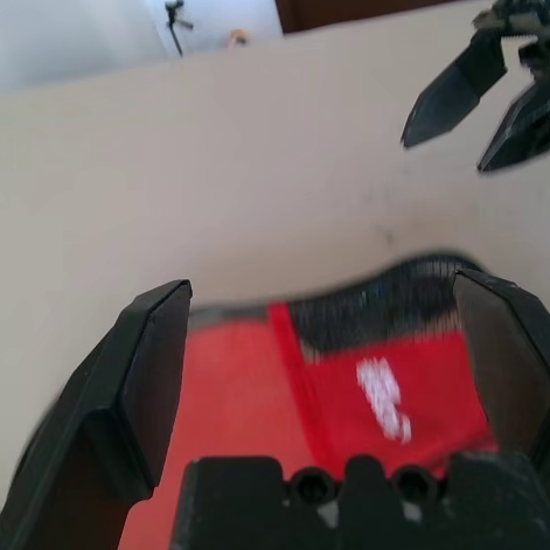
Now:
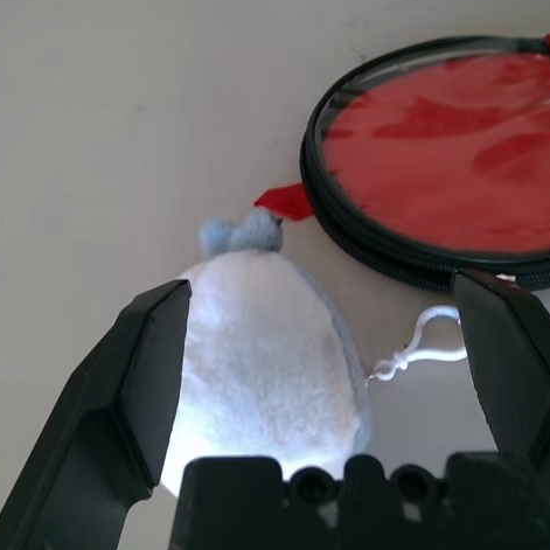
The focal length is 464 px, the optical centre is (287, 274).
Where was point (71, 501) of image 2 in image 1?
on the gripper
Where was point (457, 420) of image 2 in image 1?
out of view
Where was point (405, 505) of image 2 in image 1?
on the gripper
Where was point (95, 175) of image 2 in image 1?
hidden
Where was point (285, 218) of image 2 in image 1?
hidden
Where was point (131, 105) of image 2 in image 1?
hidden
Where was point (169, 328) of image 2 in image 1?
on the gripper
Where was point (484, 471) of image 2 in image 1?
on the gripper
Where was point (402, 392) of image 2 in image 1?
out of view
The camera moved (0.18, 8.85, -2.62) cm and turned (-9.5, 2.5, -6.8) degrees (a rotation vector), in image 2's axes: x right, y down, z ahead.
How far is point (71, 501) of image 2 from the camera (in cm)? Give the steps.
Match in image 1: it moves with the camera, so can't triangulate
Depth by eye ≈ 6.8 cm
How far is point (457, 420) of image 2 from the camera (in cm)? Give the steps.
Match in image 1: out of view, so can't triangulate
Depth by eye ≈ 17.7 cm
